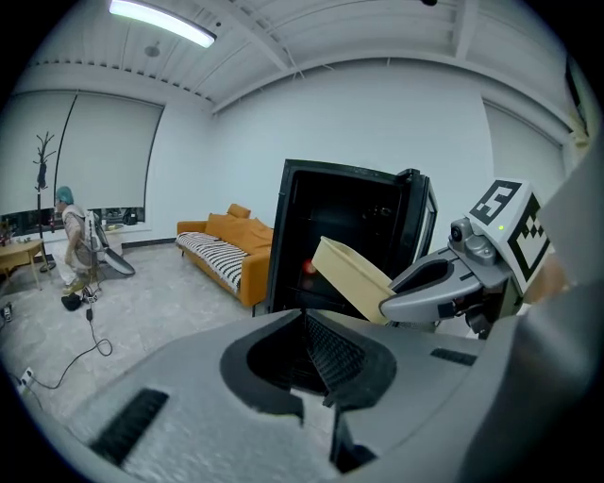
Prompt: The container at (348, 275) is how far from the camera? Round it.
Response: 17cm

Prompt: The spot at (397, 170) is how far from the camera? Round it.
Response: 97cm

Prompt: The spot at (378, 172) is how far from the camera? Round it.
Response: 34cm

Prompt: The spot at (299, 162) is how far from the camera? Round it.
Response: 38cm

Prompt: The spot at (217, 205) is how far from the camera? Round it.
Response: 213cm

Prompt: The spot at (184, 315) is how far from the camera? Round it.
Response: 87cm

